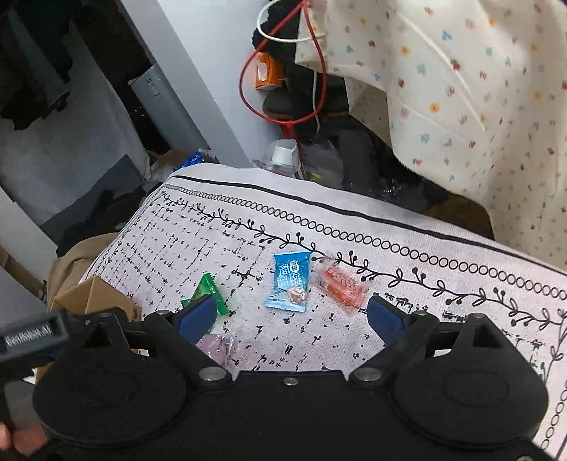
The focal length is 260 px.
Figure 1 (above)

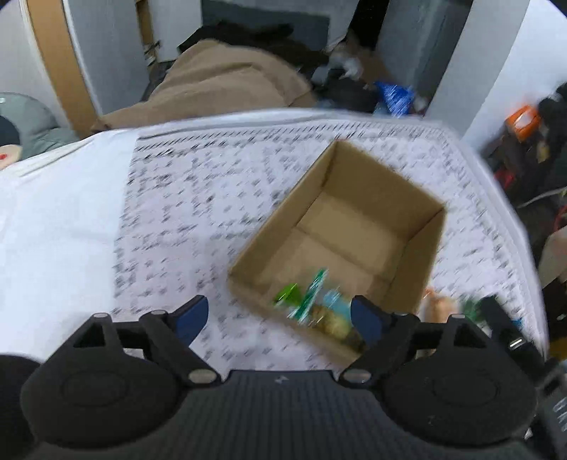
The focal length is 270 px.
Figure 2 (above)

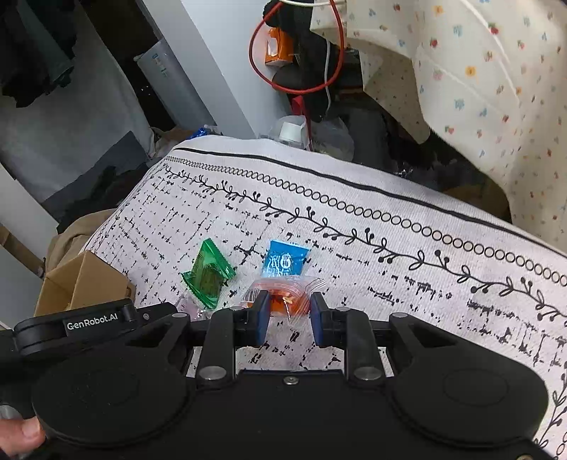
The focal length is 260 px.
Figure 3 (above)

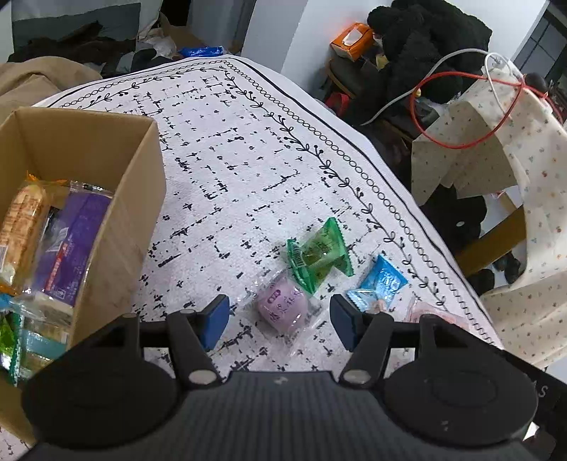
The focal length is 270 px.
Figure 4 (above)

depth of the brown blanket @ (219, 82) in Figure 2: 573 mm
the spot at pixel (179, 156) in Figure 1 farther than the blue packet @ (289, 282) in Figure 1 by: 1289 mm
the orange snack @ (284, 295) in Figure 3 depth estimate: 140 mm
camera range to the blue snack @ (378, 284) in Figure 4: 235 mm
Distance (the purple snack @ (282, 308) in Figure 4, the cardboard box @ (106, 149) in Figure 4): 177 mm
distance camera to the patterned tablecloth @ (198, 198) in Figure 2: 344 mm
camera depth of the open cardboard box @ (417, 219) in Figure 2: 291 mm
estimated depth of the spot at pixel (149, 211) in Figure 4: 168 mm
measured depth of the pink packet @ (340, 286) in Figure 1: 243 mm
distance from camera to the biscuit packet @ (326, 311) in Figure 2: 248 mm
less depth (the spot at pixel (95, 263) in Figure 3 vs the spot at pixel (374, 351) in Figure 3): the spot at pixel (374, 351) in Figure 3
